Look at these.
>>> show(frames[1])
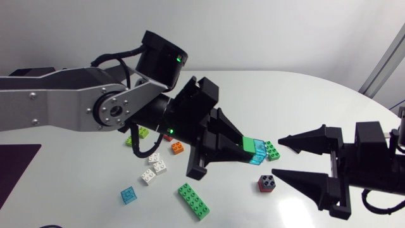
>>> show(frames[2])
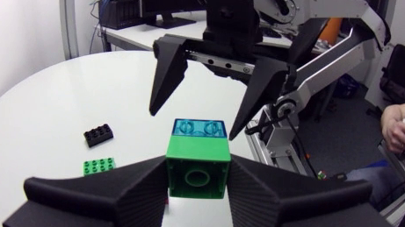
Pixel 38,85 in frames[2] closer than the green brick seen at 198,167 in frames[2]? No.
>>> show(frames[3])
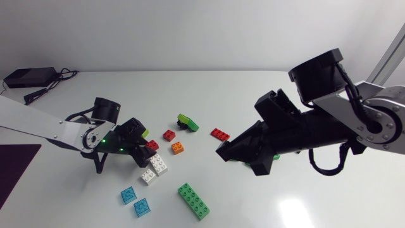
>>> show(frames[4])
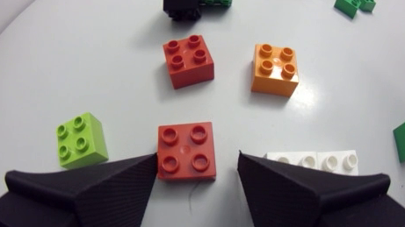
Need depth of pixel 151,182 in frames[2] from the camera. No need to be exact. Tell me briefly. Its depth is about 7 centimetres.
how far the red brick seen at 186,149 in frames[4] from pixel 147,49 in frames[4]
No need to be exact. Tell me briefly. They're about 11 centimetres apart.
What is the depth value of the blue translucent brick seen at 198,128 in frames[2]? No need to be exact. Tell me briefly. Roughly 12 centimetres from the viewpoint.
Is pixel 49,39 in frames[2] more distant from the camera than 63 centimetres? Yes.
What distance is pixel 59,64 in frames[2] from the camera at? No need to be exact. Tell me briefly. Approximately 68 centimetres.
